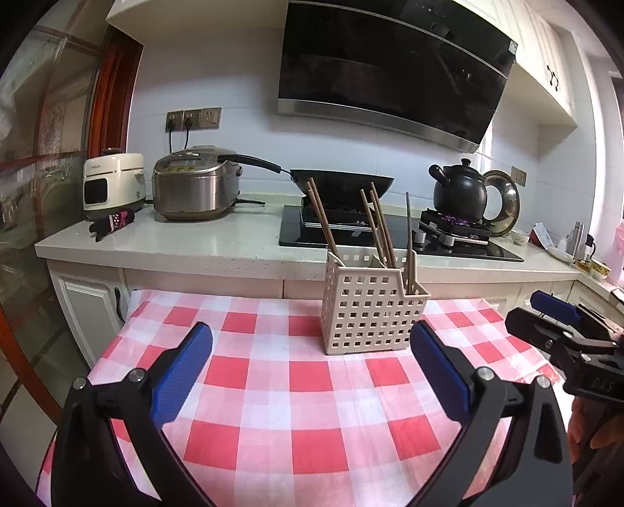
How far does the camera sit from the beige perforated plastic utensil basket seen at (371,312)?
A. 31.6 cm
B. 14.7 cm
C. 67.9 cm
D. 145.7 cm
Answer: A
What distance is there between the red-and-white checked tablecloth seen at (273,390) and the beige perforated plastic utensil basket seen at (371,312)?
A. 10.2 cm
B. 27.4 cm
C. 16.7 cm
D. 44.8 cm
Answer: C
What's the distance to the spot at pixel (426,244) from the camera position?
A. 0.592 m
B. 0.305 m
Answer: A
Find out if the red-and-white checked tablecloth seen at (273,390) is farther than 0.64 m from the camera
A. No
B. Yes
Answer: A
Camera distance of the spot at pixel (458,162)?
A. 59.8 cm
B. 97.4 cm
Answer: B
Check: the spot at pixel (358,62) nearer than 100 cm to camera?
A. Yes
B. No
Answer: A
